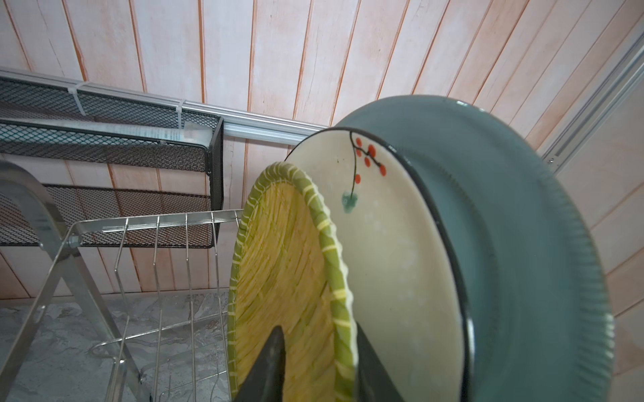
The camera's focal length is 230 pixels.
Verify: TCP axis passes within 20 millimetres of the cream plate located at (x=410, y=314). No.
